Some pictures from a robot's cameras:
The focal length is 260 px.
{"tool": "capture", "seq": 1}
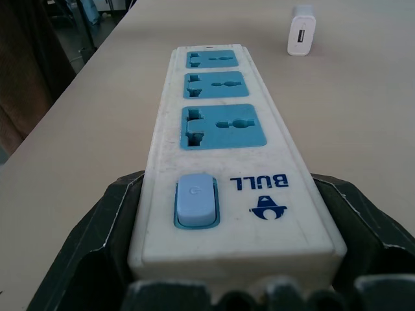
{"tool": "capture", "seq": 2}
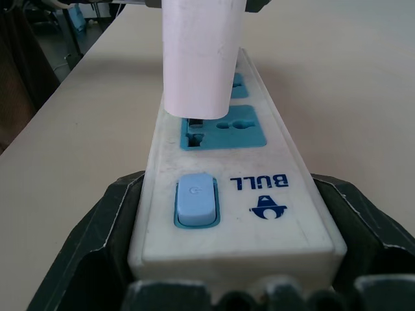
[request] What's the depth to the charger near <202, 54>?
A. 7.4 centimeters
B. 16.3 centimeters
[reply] A
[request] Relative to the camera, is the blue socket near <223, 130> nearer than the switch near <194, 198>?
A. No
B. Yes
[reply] A
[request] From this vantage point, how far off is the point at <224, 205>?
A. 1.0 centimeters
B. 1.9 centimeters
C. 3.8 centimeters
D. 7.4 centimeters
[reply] D
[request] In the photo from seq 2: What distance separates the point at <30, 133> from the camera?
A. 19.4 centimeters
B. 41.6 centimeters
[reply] A
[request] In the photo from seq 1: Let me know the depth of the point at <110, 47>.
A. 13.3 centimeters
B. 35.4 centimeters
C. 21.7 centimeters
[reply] B
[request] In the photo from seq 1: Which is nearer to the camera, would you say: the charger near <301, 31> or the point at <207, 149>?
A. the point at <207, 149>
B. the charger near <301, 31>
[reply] A
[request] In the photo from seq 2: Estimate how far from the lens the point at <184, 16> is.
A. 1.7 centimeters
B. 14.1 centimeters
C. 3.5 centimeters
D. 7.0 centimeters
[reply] D
